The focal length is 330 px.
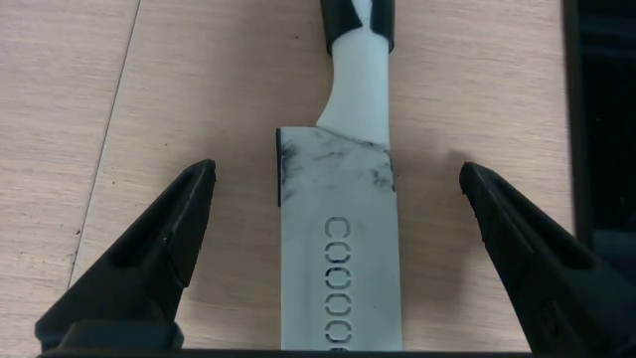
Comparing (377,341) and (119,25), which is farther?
(119,25)

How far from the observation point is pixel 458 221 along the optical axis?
13.6 centimetres

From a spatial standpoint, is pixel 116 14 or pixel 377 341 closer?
pixel 377 341

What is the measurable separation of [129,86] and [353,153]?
0.349 ft

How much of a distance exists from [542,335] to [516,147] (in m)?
0.090

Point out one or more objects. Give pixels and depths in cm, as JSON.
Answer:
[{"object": "knife", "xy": [338, 239], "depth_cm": 11.4}]

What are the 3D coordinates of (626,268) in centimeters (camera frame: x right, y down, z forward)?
(12.9, 3.7, 13.2)

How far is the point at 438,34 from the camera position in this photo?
0.155 meters

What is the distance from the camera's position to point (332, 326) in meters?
0.109

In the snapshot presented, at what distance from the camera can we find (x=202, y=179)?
0.357ft

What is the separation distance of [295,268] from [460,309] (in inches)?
2.78

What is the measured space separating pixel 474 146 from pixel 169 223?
0.127 meters

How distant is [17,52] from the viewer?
148 millimetres

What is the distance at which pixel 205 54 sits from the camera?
0.493 feet

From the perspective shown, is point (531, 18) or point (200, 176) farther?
point (531, 18)

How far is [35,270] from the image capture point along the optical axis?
5.01 inches

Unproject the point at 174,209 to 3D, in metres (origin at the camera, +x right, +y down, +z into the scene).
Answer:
(-0.041, 0.009, 0.094)

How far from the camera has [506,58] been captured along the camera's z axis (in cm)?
15.4
